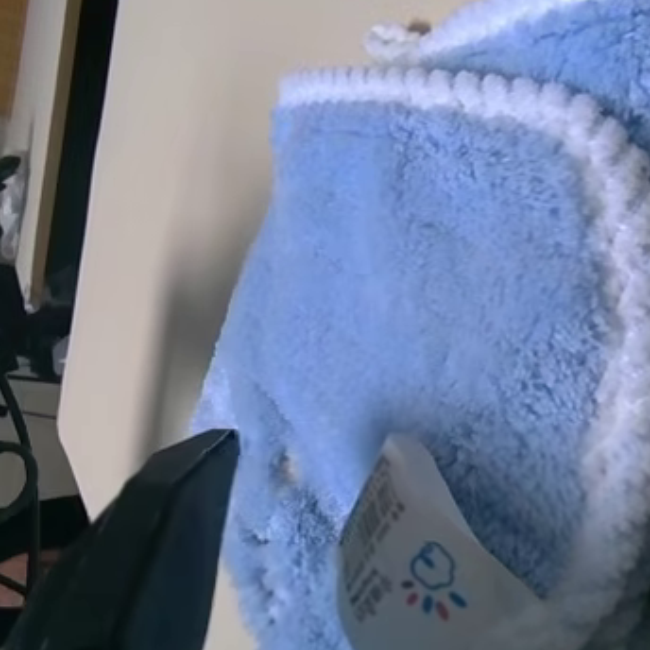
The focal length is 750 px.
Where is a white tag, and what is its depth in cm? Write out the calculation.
Position in the image: (424, 588)
Opposite edges: (353, 513), (476, 642)
Apparent size = √((476 - 353)² + (642 - 513)²) = 178 px
Real size ≈ 2.7 cm
Depth = focal length · real size / apparent size = 750 · 2.7 / 178 = 11.4 cm
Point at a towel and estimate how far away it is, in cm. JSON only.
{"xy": [520, 261], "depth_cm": 11.1}
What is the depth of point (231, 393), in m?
0.18
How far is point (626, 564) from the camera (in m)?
0.09
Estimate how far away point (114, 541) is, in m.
0.09
